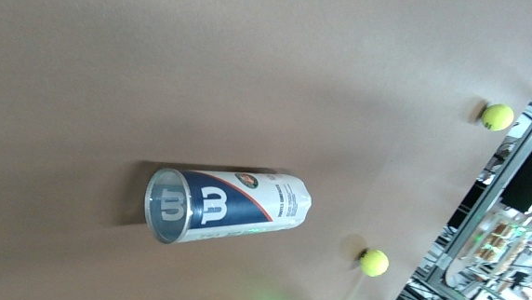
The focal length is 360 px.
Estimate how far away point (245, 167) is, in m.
0.46
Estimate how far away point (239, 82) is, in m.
0.38
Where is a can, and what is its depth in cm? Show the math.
Position in the image: (227, 205)
Edge pixels: (227, 171), (227, 235)
Size in pixels = 235 - 171 = 64 px
Real size ≈ 6.8 cm
Distance = focal length × real size / size in pixels = 360 × 6.8 / 64 = 38.2 cm
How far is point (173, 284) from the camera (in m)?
0.49
